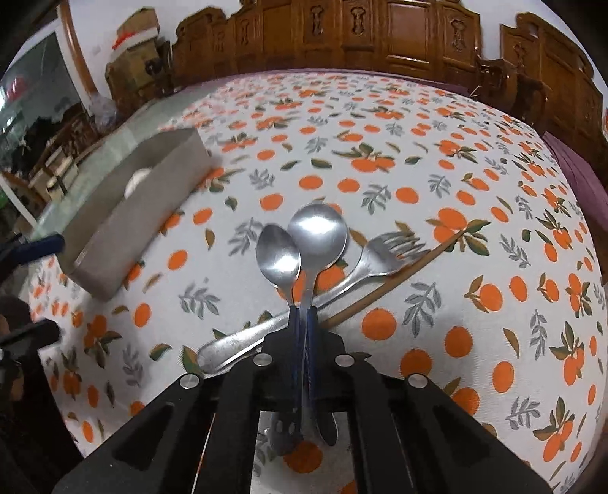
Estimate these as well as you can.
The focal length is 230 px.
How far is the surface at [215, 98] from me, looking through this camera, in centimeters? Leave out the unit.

46.1

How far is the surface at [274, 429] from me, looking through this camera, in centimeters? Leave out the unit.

10.0

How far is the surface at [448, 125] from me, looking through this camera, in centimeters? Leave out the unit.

25.3

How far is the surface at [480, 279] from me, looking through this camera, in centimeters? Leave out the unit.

13.2

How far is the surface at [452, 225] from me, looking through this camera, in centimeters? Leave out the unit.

16.0

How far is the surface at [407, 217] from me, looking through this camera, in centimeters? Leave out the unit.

17.1

